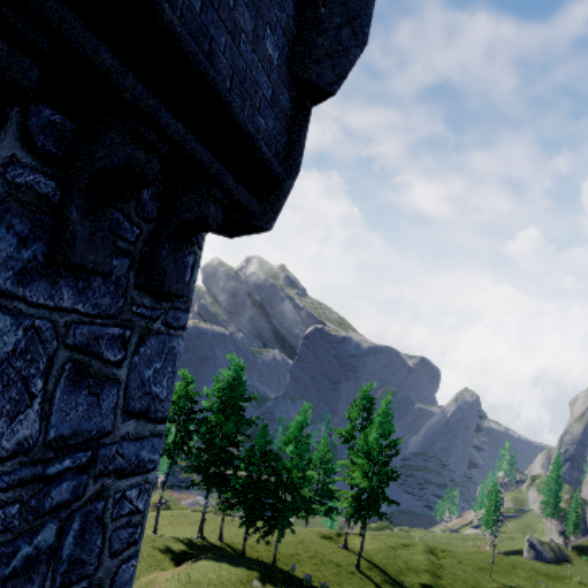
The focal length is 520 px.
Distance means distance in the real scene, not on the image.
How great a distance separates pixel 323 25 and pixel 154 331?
3129mm

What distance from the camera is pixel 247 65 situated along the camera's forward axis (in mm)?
3773

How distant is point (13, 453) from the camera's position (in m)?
2.83

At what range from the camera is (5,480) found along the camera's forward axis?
2.80m

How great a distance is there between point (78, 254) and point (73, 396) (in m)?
0.98

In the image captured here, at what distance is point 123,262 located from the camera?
11.6 feet

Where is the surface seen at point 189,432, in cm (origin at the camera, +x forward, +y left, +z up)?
(3973, 797, -1071)

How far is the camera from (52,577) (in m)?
3.32

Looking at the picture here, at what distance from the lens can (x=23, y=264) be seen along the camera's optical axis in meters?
2.70

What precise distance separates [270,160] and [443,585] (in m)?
43.1

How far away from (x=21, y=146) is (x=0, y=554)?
2.19 metres

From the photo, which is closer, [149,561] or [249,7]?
[249,7]

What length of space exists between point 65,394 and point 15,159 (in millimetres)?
1402

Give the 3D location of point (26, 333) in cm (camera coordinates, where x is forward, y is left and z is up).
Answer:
(279, 141, -22)

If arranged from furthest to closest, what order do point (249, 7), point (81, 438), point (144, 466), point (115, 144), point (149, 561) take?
point (149, 561) > point (144, 466) > point (249, 7) > point (81, 438) > point (115, 144)

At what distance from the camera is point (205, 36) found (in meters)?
3.13

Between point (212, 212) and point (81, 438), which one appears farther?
point (212, 212)

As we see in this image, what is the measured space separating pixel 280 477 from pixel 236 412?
5811 mm

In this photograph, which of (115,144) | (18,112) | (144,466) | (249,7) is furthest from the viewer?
(144,466)

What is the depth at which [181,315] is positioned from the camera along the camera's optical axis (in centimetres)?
447

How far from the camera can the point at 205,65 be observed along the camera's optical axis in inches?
120

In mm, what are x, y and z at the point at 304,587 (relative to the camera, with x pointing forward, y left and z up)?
(29013, -630, -16842)

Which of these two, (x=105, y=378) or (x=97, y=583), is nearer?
(x=105, y=378)
